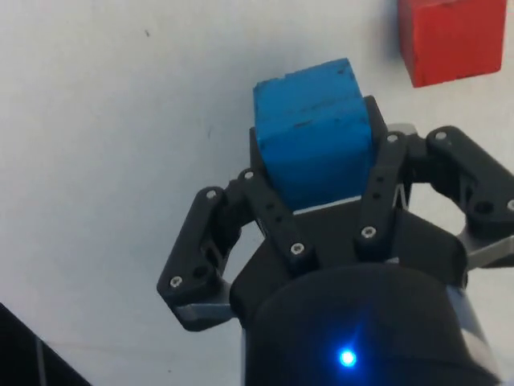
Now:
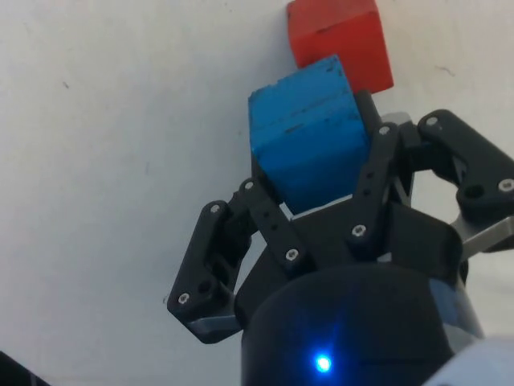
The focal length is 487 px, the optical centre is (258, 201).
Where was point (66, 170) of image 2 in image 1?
[124, 125]
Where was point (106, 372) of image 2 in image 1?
[114, 343]
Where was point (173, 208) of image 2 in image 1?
[226, 177]
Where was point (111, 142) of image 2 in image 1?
[179, 100]
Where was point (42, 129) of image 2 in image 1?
[110, 77]
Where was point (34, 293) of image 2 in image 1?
[58, 253]
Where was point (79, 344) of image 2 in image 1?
[92, 311]
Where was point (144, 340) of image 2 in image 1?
[161, 312]
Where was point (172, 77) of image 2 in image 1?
[260, 37]
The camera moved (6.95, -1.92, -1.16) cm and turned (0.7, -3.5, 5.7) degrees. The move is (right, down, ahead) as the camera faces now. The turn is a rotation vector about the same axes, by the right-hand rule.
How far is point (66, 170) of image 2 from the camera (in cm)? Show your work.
Same point in image 1: (124, 125)
Lens distortion: small
With the camera's turn undone = (124, 125) rotated by (-0.7, 3.5, -5.7) degrees = (149, 144)
Disparity in x = 149 − 66 = 83 px
Pixels from centre = 149 − 258 = -109 px
Depth = (focal length × move right − pixels from centre × move ahead) / disparity = (487 × 6.95 − (-109) × (-1.16)) / 83 = (3384.65 − 126.44) / 83 = 3258.21 / 83 = 39.3 cm
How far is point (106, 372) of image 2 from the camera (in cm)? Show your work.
Same point in image 1: (114, 343)
Lens distortion: small
With the camera's turn undone = (114, 343) rotated by (-0.7, 3.5, -5.7) degrees = (160, 359)
Disparity in x = 160 − 106 = 54 px
Pixels from centre = 160 − 258 = -98 px
Depth = (focal length × move right − pixels from centre × move ahead) / disparity = (487 × 6.95 − (-98) × (-1.16)) / 54 = (3384.65 − 113.68) / 54 = 3270.97 / 54 = 60.6 cm
